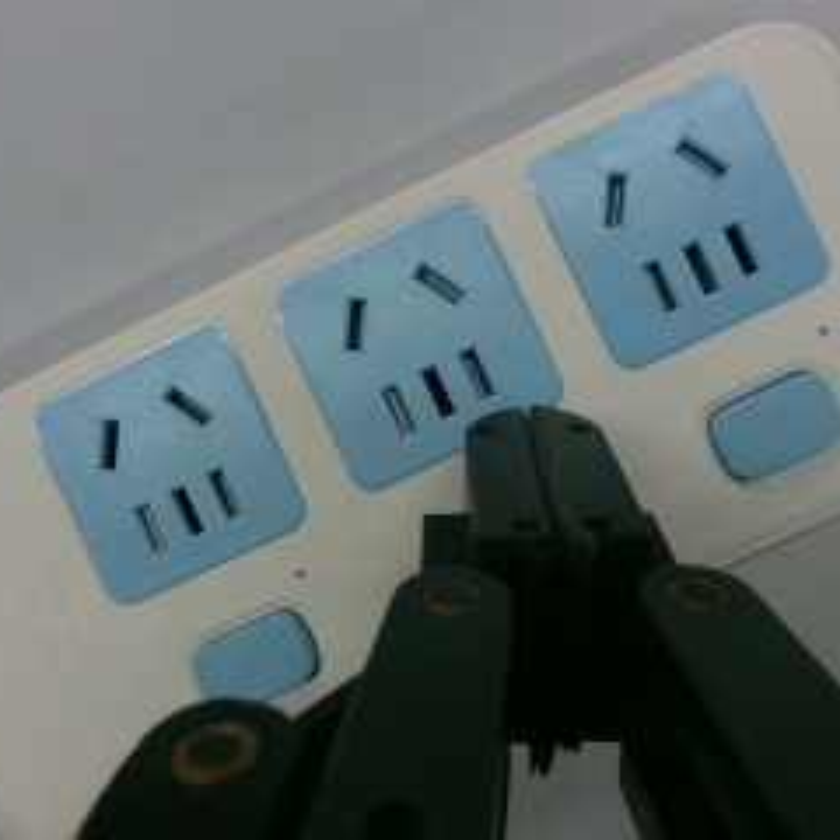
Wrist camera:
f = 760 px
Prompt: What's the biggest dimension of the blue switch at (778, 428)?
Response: 0.018 m

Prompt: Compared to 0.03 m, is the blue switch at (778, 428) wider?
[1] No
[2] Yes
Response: 1

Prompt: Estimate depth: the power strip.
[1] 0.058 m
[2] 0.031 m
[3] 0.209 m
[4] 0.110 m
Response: 4

